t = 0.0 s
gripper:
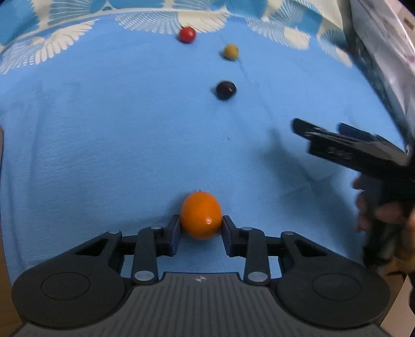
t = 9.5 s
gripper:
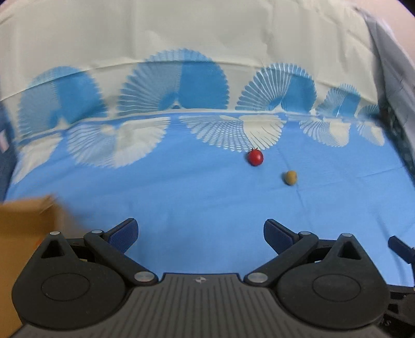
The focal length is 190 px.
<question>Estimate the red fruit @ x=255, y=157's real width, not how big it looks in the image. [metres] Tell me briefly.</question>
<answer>0.035 m wide.</answer>
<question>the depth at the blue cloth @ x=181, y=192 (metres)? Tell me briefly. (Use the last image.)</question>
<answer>0.335 m or so.</answer>
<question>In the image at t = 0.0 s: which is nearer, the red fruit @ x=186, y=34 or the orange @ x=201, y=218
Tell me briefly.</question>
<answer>The orange, I think.</answer>
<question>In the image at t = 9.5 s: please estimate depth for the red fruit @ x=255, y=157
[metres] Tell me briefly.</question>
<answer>Approximately 0.375 m.</answer>
